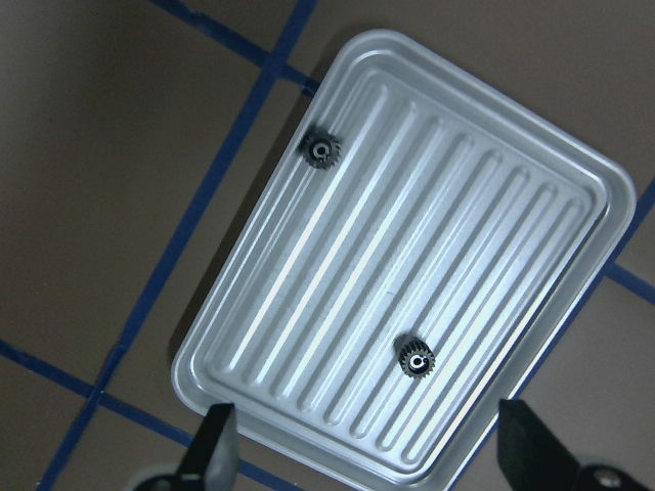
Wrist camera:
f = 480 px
Prompt: Work out how far the spot at (121,392) is from the camera's viewpoint. A rough figure will do.
Response: Approx. 0.31 m.

Prompt: Depth reading at the spot at (32,300)? A rough figure will do.
Response: Approx. 0.30 m.

Prompt: How far into the scene is the spot at (410,386), counting from the camera? A rough figure will do.
Response: Approx. 0.31 m.

Prompt: In this photo, does the spot at (5,257) lie less than 0.67 m from the point the shot was taken from? Reply YES or NO.
Response: YES.

Prompt: How far away does the spot at (488,273) sit from the point where this was shot? A rough figure will do.
Response: Approx. 0.30 m.

Prompt: Find the distance between the spot at (187,175) and the camera. A rough figure will do.
Response: Approx. 0.29 m.

Prompt: Depth reading at the spot at (372,148)? A rough figure will do.
Response: Approx. 0.28 m.

Prompt: For the log: distance between the spot at (410,386) and the spot at (5,257)? A rough figure will do.
Response: Approx. 0.27 m.

